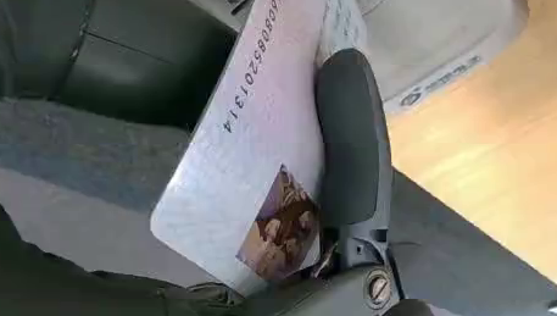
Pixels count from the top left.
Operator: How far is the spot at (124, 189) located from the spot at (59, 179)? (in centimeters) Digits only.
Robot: 17
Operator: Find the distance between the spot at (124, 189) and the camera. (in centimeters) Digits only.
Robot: 150
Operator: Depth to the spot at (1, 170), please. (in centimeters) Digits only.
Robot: 134
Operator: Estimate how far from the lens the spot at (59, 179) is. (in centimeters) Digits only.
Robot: 142
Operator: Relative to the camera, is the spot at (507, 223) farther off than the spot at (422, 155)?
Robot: yes
